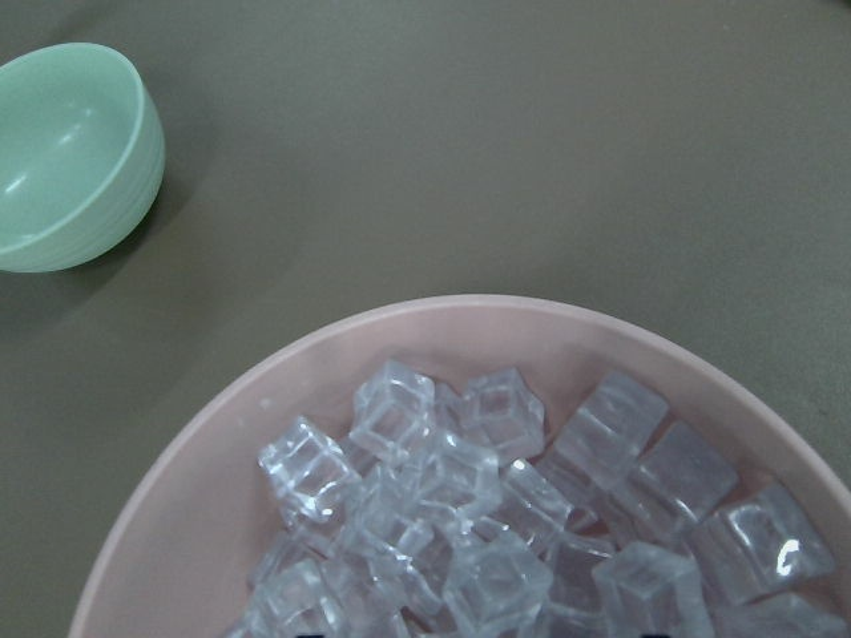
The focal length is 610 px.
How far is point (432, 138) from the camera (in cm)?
32.9
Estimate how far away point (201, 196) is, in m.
0.347
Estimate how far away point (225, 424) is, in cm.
18.0
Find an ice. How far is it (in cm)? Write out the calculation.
Location: (648, 585)
Edges: (599, 590), (701, 590)
Apparent size = 701 − 599 = 102 px
Actual size ≈ 2.6 cm
Distance = focal length × actual size / apparent size = 610 × 2.6 / 102 = 15.5 cm
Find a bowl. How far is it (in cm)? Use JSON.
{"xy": [81, 129], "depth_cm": 36.5}
